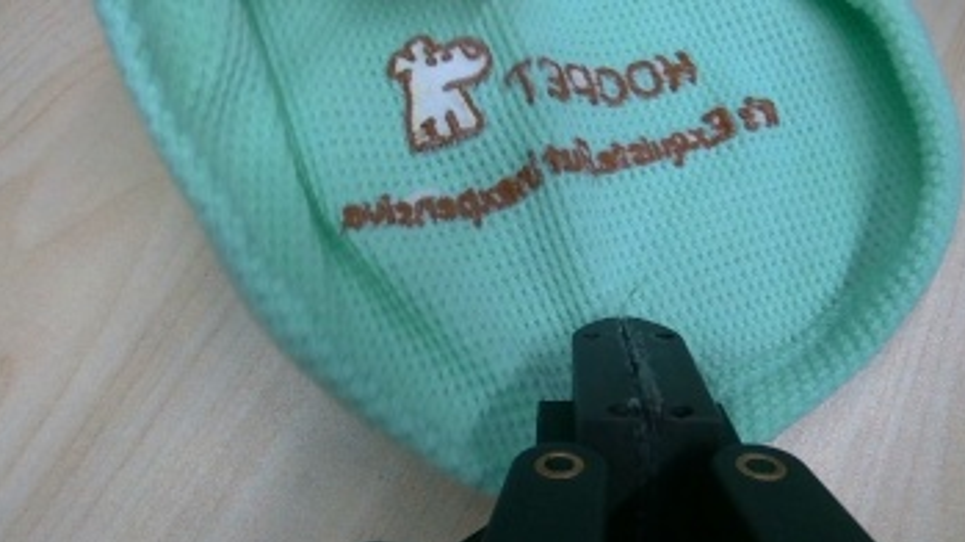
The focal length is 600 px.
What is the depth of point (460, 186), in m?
0.099
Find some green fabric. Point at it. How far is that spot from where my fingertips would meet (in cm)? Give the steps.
Where the fingertips would meet: at (624, 366), depth: about 11.2 cm
Green fabric: at (759, 239), depth: about 10.3 cm
Forward = object depth - fingertip depth = 10.3 - 11.2 = -0.9 cm
Right of the fingertips: about 2.3 cm
Down from the fingertips: about -2.2 cm
Distance = sqrt(forward^2 + right^2 + down^2) = sqrt((-0.9)^2 + 2.3^2 + (-2.2)^2) = 3.3 cm
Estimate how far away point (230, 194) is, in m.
0.092
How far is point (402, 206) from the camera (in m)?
0.097
